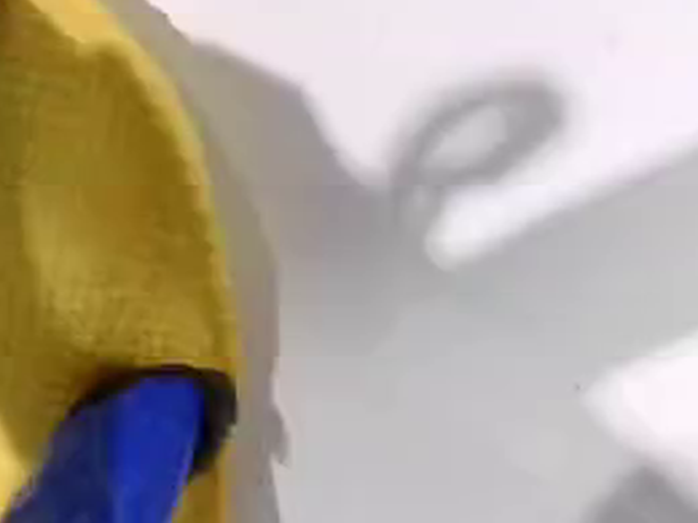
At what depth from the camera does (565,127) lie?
0.419 feet

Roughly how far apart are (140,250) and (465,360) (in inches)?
1.63

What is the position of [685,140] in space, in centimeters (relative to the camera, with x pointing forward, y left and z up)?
(12.5, -3.4, 1.2)

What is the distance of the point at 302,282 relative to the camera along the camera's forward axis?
0.470 ft

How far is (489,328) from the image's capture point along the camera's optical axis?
0.139 meters

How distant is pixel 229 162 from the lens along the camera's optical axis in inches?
5.52

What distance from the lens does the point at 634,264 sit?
0.433 ft

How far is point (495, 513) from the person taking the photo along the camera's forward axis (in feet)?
0.487

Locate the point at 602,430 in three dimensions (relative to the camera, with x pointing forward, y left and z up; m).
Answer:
(0.140, -0.029, -0.019)

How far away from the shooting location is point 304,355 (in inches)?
5.80

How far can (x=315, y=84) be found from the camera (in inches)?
5.23

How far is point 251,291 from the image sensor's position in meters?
0.146

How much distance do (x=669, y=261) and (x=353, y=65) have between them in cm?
4.0

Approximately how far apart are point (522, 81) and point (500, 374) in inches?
1.37

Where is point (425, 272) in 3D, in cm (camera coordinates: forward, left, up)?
(13.9, -0.9, -0.1)
